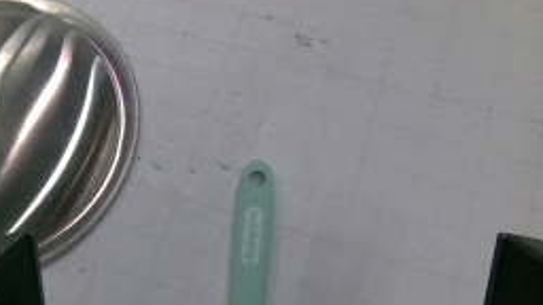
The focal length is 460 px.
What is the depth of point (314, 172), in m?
0.200
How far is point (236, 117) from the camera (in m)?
0.209
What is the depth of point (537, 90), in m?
0.203
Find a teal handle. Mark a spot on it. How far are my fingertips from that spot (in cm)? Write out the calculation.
Where the fingertips would meet: pixel (256, 254), depth: about 11.4 cm
Teal handle: pixel (247, 278), depth: about 18.8 cm
Ahead = object depth - fingertip depth = 18.8 - 11.4 = 7.4 cm
Right of the fingertips: about 0.3 cm
Down from the fingertips: about 1.5 cm
Straight-line distance = sqrt(ahead^2 + right^2 + down^2) = sqrt(7.4^2 + 0.3^2 + 1.5^2) = 7.6 cm
